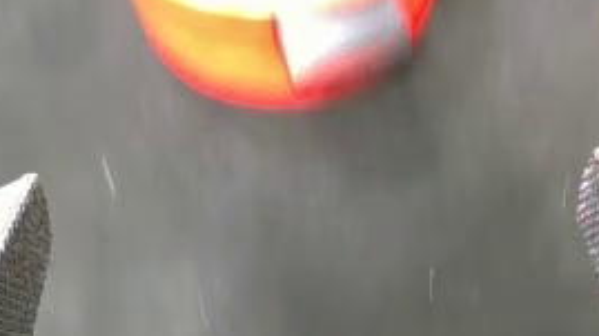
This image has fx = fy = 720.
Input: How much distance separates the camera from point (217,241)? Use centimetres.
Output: Point (217,241) has a depth from the camera of 27.8 cm.
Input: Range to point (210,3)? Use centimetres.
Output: The picture puts point (210,3) at a depth of 25.3 cm.
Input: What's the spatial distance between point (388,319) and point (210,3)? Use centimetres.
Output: A string stretched from point (388,319) to point (210,3) would measure 12.9 cm.
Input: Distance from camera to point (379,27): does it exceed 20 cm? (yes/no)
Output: yes
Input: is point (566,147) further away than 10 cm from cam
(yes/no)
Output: yes
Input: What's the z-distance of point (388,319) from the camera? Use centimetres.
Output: The z-distance from the camera to point (388,319) is 26.0 cm.
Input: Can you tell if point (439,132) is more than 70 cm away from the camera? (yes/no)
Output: no
